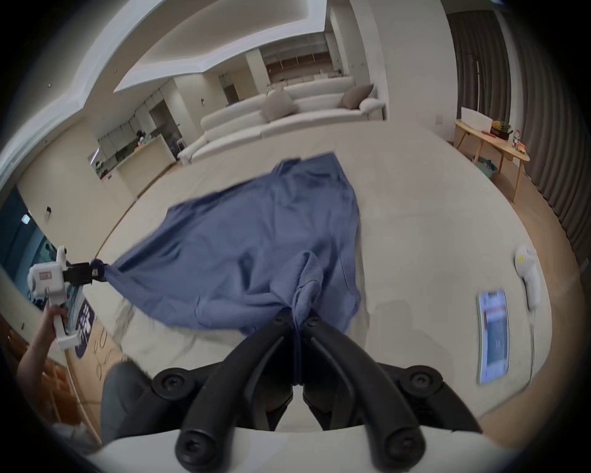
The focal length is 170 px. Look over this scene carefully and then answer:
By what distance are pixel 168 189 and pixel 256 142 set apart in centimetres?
57.8

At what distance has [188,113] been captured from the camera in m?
3.474

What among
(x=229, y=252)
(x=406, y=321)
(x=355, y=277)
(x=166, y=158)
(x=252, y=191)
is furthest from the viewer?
(x=166, y=158)

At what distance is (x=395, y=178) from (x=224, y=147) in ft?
6.903

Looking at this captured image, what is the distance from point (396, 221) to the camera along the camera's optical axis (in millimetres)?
297

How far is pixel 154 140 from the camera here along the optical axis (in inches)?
117.33

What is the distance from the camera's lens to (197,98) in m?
3.645

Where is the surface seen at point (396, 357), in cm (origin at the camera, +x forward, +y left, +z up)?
(16.2, -12.7, -15.2)

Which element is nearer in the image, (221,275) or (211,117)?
(221,275)

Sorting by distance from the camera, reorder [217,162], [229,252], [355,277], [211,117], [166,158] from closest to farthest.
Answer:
[355,277]
[229,252]
[217,162]
[211,117]
[166,158]

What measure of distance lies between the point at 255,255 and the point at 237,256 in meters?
0.040

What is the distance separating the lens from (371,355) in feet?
0.568

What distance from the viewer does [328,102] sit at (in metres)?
1.707

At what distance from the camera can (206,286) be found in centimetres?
27.4

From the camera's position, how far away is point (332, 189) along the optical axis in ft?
1.238

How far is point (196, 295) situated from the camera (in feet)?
0.870

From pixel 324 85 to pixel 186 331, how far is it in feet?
8.282

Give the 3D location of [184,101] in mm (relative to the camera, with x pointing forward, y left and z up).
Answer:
(3193, 3031, 3700)

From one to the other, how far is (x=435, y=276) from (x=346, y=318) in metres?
0.157

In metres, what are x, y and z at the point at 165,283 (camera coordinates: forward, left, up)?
(0.306, 0.282, -0.101)

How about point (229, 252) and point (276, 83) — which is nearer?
point (229, 252)

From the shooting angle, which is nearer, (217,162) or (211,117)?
(217,162)

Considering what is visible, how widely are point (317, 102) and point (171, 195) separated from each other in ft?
6.497
